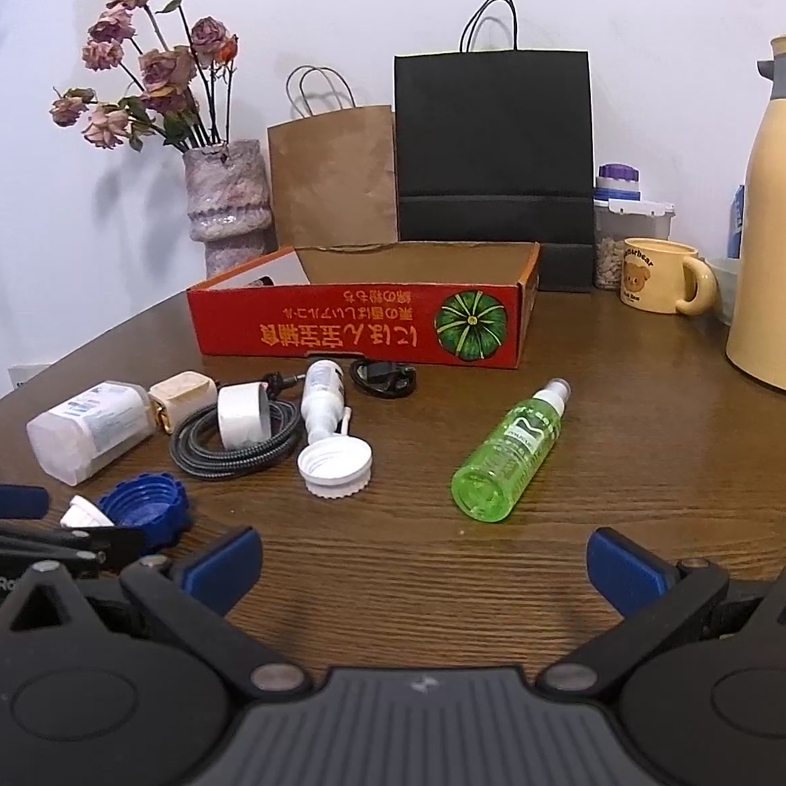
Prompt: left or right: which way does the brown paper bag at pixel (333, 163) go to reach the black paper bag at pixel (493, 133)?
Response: right

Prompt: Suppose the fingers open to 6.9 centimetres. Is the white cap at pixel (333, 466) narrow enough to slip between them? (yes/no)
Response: yes

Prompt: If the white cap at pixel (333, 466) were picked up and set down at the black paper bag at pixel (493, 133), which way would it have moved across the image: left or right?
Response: right

